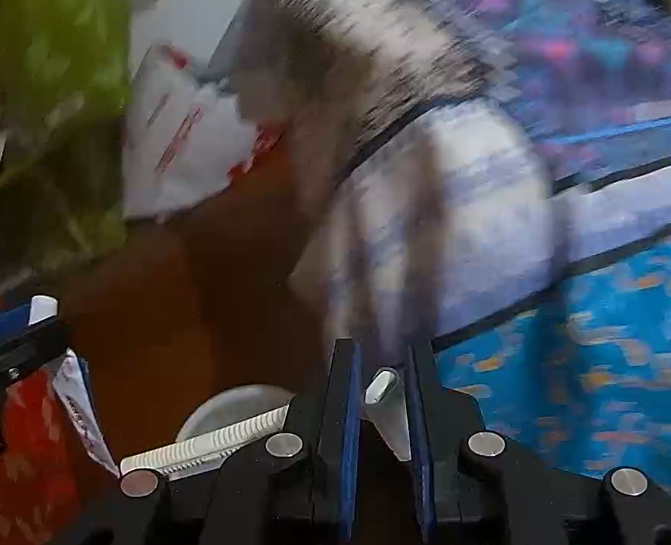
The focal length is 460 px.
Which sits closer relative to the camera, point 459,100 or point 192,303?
point 459,100

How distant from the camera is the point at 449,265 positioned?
0.227 m

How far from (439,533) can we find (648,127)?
0.998ft

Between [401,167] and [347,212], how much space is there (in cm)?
4.5

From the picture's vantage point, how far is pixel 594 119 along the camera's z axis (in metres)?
0.249

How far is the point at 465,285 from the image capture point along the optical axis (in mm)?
225

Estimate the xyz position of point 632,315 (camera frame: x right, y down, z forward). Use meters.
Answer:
(0.141, 0.023, 0.188)

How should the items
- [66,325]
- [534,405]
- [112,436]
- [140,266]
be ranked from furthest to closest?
[140,266], [112,436], [534,405], [66,325]

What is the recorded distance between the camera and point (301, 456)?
74mm

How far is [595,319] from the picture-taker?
7.58 inches

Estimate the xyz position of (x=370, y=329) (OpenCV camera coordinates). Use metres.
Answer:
(0.021, 0.036, 0.287)

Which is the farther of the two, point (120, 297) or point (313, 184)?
point (120, 297)

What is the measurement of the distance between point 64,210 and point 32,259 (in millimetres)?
151

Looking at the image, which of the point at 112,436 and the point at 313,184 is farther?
the point at 112,436

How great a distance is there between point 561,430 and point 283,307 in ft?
1.918

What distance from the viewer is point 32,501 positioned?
0.474 metres

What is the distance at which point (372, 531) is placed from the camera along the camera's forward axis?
1.812 feet

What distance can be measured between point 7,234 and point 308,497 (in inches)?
34.70

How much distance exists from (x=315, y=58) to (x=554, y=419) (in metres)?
0.283

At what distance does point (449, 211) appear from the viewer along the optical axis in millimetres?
223

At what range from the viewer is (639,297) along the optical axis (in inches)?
7.53

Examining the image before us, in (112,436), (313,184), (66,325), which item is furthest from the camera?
(112,436)

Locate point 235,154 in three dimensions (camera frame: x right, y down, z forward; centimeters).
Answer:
(-19.5, -22.4, 85.8)
